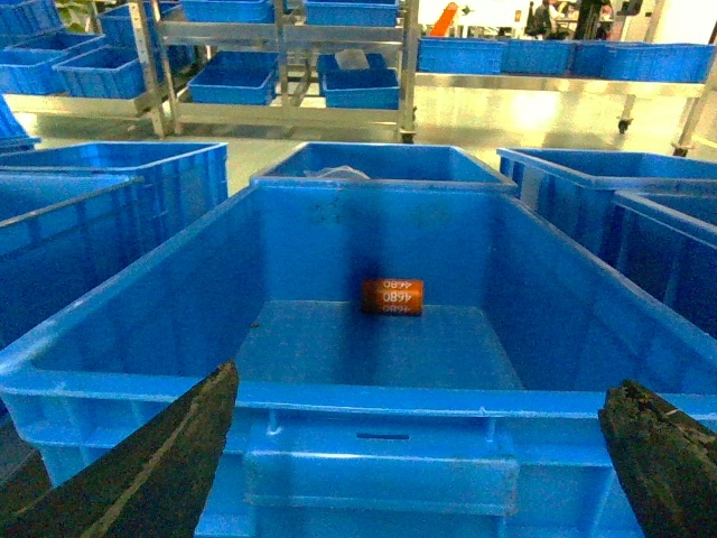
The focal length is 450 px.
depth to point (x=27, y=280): 0.393 meters.
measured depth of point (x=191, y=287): 0.350 meters.
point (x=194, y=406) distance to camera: 0.083 meters.
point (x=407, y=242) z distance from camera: 0.569 meters.
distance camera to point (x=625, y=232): 0.549 meters.
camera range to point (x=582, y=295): 0.326 meters.
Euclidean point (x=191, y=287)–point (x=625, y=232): 0.500 meters.
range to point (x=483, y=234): 0.562 meters.
